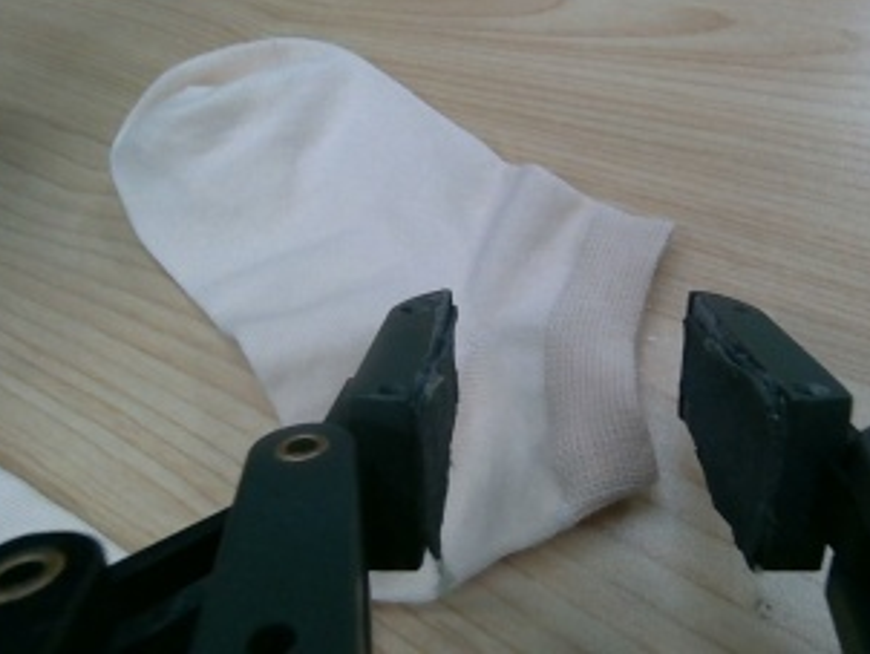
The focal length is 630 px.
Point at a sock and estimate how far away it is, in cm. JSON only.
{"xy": [321, 203], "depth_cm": 16.6}
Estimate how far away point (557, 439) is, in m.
0.104
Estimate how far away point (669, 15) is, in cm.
17.9
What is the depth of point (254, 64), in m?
0.192
